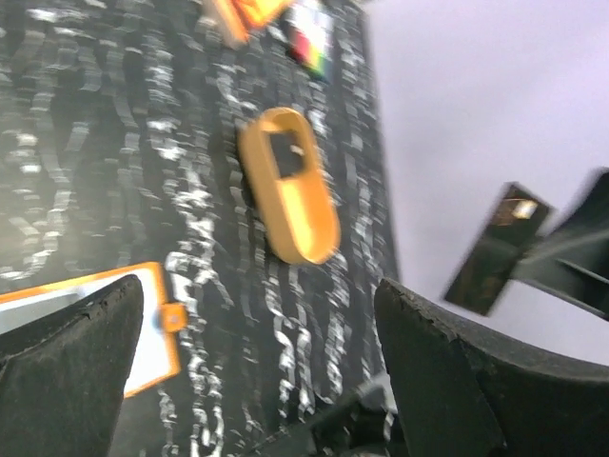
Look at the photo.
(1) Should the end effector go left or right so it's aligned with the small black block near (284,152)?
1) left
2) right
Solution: 2) right
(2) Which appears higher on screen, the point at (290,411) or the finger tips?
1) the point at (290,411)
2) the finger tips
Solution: 2) the finger tips
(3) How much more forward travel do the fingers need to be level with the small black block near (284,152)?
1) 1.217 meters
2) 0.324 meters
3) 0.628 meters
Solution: 2) 0.324 meters
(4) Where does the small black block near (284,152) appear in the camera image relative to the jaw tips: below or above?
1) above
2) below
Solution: 1) above
